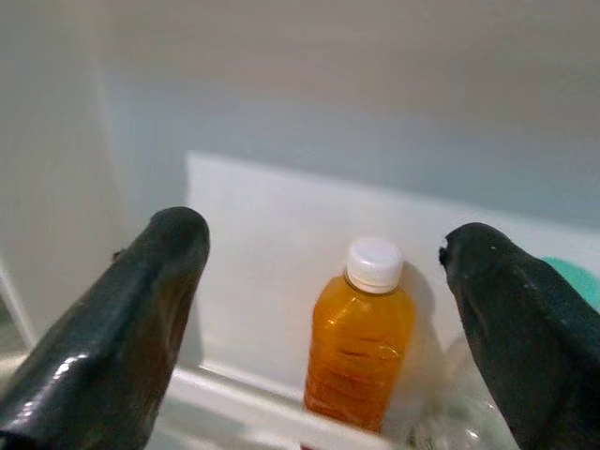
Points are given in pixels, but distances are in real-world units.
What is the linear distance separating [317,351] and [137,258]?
0.607 feet

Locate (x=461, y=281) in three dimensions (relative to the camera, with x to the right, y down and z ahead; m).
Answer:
(0.040, 0.014, 0.092)

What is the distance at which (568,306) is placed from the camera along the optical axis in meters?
0.063

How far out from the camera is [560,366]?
0.061 m

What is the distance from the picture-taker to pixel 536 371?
0.217 ft

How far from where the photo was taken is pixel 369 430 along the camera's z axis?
253mm

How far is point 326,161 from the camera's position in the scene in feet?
0.726

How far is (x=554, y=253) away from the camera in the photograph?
206mm

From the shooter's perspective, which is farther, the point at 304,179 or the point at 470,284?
the point at 304,179

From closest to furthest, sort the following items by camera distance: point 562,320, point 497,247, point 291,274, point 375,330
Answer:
point 562,320
point 497,247
point 375,330
point 291,274

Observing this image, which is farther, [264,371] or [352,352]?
[264,371]

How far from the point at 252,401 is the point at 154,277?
0.210 metres

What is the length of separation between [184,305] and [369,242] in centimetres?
13.7

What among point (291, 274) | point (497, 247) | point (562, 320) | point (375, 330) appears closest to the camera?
point (562, 320)

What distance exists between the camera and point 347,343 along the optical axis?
0.217m

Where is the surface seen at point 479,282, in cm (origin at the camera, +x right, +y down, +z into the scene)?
(4.0, 1.3, 8.4)

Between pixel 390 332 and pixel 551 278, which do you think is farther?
pixel 390 332

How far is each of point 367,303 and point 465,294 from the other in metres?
0.122

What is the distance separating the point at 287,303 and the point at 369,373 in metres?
0.078

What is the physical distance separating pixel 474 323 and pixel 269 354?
0.787ft

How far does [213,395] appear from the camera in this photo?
0.839ft

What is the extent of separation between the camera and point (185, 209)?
94mm

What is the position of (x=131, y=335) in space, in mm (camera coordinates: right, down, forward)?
(-26, 18, 60)
